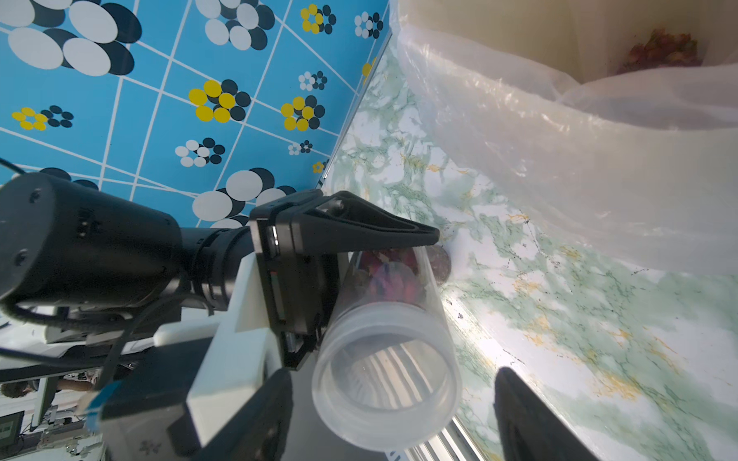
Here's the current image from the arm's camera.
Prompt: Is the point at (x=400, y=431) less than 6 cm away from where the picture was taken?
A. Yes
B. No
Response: B. No

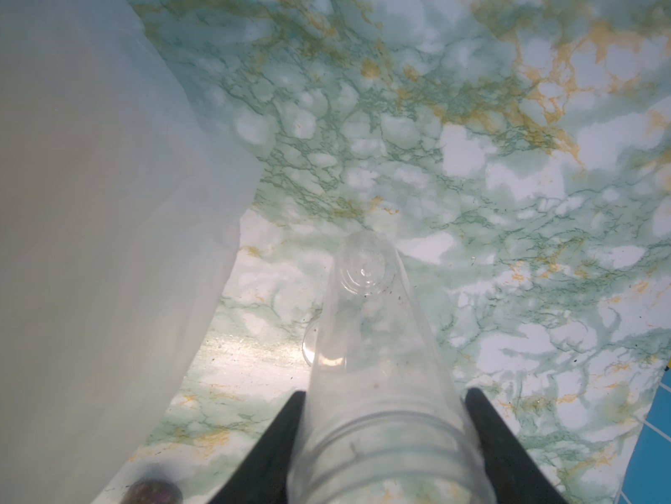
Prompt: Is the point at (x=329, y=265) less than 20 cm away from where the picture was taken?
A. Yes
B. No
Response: B. No

